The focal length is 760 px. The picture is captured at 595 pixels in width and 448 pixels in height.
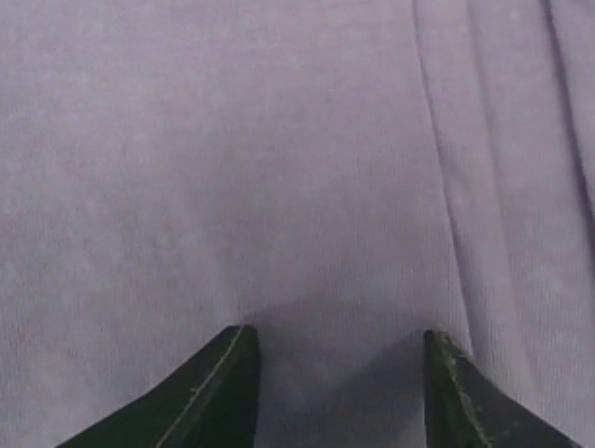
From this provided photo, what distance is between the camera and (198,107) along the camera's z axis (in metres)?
0.14

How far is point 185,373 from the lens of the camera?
118 mm

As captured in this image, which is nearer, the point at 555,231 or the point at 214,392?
the point at 214,392

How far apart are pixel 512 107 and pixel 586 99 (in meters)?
0.01

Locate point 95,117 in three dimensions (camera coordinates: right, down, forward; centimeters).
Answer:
(-3.6, -2.0, 14.3)

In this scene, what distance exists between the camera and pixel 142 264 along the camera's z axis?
0.484 ft

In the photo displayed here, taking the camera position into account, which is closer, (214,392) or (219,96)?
(214,392)

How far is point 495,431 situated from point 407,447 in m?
0.07

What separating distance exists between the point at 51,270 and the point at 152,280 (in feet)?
0.06

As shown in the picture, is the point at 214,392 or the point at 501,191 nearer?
the point at 214,392

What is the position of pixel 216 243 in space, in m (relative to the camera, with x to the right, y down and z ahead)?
(-0.015, 0.004, 0.148)

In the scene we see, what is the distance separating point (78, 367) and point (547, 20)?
0.371 feet

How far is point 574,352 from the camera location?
15.2 centimetres

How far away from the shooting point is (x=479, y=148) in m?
0.15

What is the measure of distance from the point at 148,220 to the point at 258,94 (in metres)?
0.03

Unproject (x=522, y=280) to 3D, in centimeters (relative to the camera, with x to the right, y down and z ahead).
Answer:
(4.6, 1.1, 15.0)

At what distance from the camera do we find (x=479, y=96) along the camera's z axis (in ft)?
0.47

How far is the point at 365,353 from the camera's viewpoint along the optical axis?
0.15m

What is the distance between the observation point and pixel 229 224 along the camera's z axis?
147 millimetres

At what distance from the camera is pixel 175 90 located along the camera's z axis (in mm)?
143
